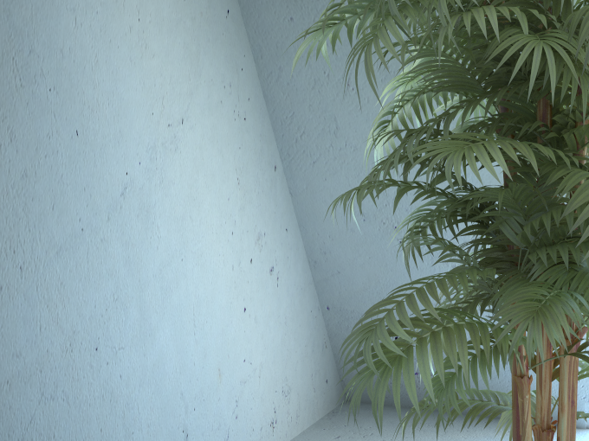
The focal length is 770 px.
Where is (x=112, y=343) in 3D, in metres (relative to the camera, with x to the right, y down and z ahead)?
(-0.45, 0.30, 1.95)

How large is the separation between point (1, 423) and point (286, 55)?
1.46 meters

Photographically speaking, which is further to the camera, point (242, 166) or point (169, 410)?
point (242, 166)

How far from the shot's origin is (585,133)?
1268 millimetres

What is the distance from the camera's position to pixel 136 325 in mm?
2044

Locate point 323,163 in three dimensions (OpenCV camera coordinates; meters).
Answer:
(0.11, -0.21, 2.79)

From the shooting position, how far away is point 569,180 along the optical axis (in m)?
1.15

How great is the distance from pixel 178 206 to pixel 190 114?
273 millimetres

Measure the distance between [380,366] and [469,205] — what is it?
0.41m

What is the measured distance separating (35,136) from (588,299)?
1163 mm

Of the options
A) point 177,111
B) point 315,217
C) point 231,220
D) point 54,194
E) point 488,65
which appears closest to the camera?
point 488,65

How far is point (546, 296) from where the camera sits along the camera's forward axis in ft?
4.21

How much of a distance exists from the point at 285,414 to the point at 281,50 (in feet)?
4.51

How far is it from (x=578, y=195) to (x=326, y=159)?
5.59 ft

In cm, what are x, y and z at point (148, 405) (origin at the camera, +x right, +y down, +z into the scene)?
(-39, 49, 211)

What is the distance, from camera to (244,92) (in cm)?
256

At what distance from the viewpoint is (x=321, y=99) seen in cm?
262

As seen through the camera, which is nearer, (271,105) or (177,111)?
(177,111)

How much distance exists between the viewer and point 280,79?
263cm

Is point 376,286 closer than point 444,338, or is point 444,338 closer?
point 444,338

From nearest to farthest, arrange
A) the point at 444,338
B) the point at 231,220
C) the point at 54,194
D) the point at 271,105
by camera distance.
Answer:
the point at 444,338 → the point at 54,194 → the point at 231,220 → the point at 271,105

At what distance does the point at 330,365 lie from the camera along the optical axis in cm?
342

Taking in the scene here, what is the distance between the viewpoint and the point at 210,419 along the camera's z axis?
2431mm
